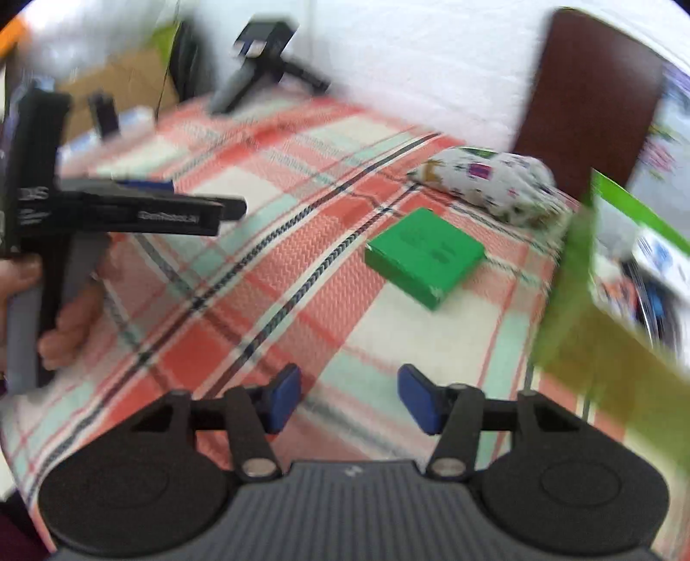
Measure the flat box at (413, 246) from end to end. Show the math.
Physical span: about 5.8 cm
Edges: (387, 228), (462, 281)
Span in pixels = sqrt((462 - 387)^2 + (281 - 228)^2) = 92 px
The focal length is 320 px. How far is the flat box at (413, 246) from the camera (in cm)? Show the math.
Depth = focal length * physical span / span in pixels = 320 * 5.8 / 92 = 20.2 cm
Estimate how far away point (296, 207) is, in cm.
23.9
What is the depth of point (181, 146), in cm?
31.0
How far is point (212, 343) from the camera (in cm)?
16.1
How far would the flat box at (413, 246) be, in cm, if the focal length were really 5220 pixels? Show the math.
Depth = focal length * physical span / span in pixels = 5220 * 5.8 / 92 = 329.1 cm
